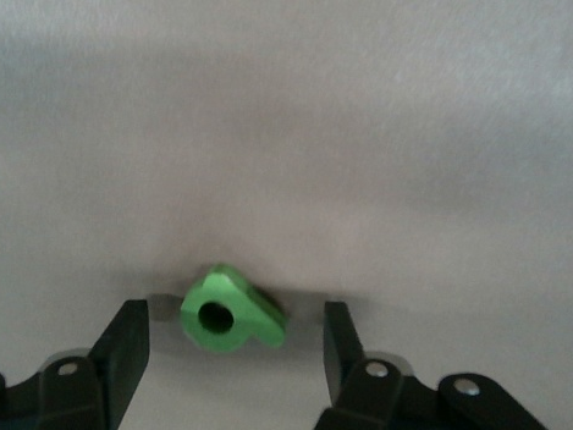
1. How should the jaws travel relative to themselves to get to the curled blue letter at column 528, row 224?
No curled blue letter in this image.
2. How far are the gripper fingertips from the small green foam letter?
0.7 inches.
